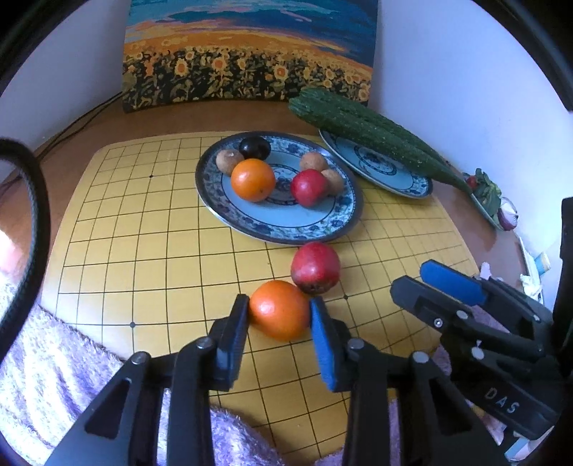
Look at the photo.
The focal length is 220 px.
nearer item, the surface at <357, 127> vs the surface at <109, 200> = surface at <109, 200>
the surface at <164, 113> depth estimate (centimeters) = 25.8
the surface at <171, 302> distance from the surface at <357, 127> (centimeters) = 25.7
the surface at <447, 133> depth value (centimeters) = 36.8
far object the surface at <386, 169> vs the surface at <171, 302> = surface at <386, 169>
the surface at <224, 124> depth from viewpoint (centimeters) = 25.6
